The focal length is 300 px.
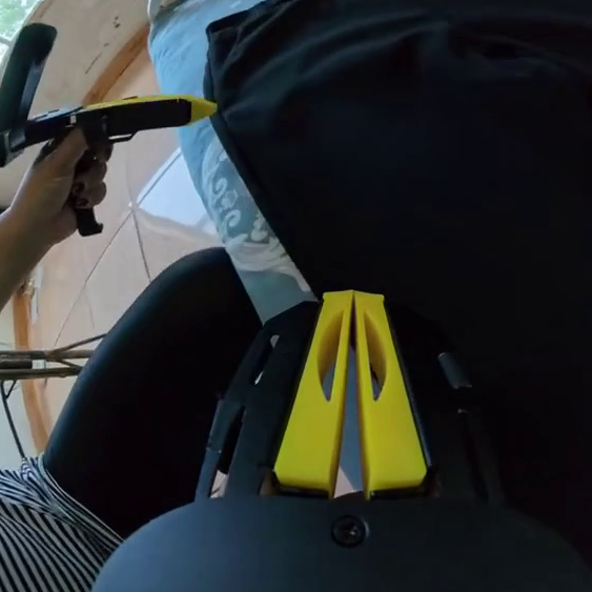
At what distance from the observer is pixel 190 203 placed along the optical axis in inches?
53.83

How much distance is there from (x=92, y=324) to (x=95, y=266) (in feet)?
1.260

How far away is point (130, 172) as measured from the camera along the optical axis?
1729 millimetres

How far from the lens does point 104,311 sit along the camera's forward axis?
170.5cm

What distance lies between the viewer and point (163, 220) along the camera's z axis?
1.463m

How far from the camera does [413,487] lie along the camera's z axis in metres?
0.055

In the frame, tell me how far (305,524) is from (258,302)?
10.57 inches

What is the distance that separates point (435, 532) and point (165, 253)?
61.33 inches

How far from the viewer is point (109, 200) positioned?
1825 millimetres

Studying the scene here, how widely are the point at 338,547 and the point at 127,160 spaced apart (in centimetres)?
232.4

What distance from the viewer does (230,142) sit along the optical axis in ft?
1.101

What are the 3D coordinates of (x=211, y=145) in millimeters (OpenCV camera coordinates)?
(-118, -198, 366)

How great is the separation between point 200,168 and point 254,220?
14.9 cm

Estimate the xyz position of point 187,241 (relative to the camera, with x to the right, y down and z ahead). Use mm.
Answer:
(-510, -252, 1342)

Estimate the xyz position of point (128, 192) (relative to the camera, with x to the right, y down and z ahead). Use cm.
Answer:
(-108.2, -64.3, 169.9)

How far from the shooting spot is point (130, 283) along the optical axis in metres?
1.563

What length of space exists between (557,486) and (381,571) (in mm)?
271

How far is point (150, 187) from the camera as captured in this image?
5.153 feet
